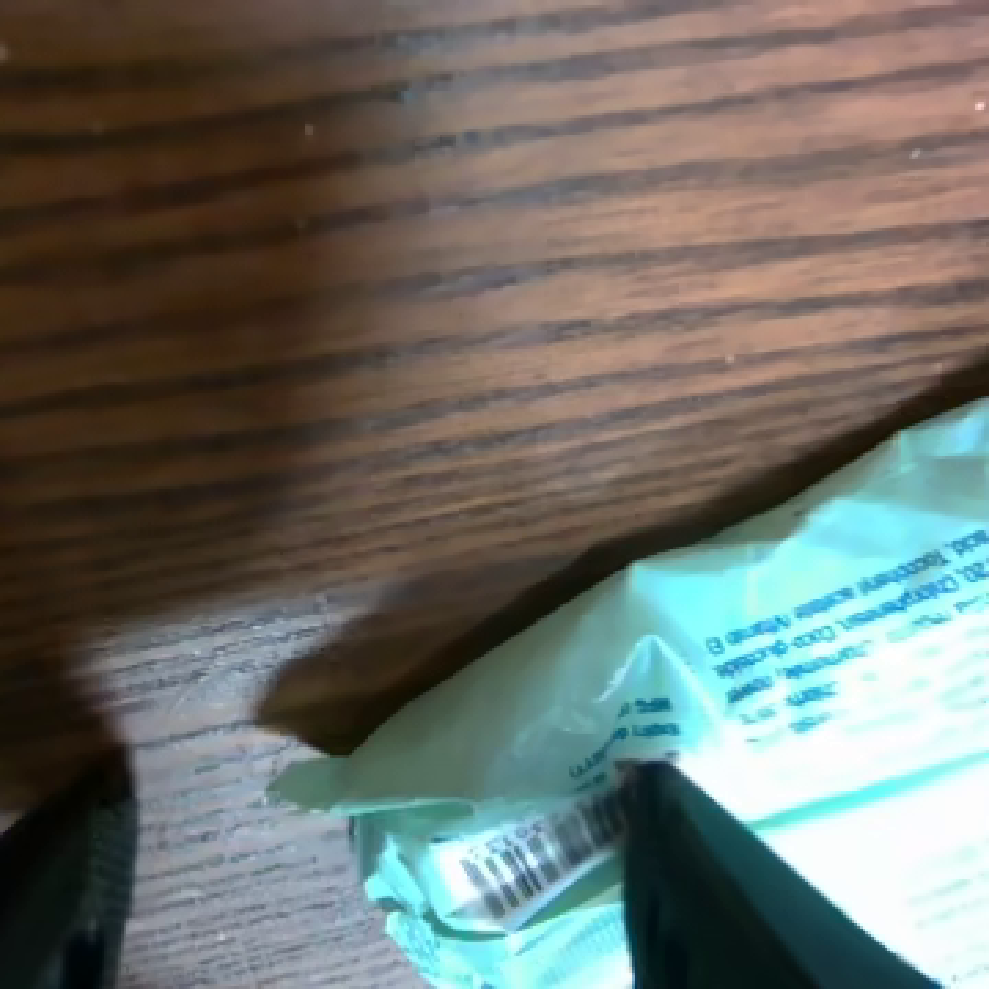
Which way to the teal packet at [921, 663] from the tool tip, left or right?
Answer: right
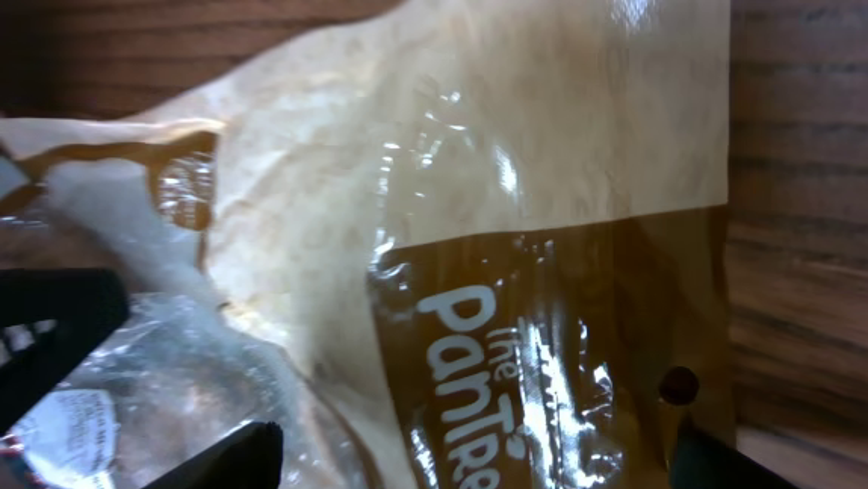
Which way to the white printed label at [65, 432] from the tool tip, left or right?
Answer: left
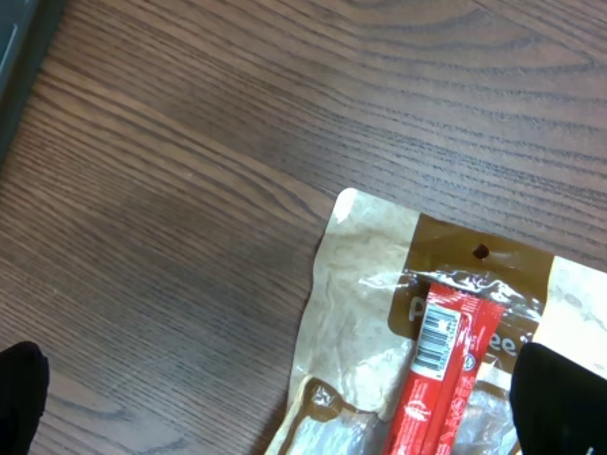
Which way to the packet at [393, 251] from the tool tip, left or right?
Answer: right
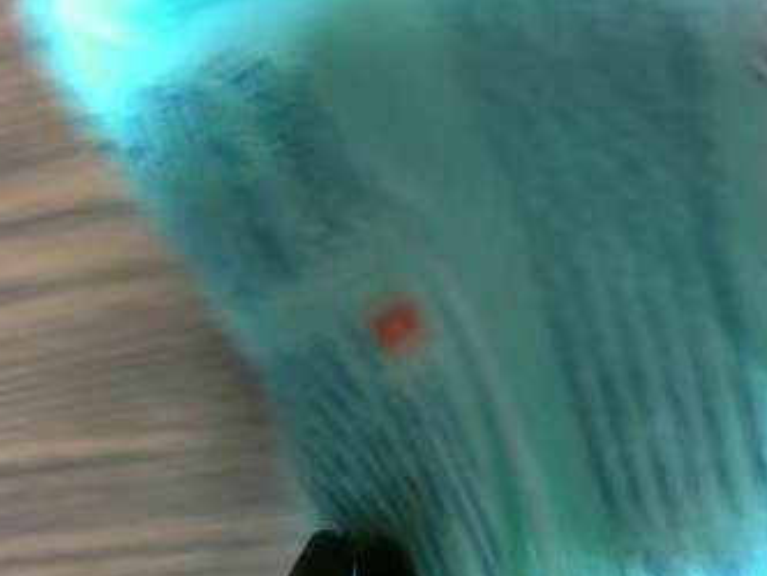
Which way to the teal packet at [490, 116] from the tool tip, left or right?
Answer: right
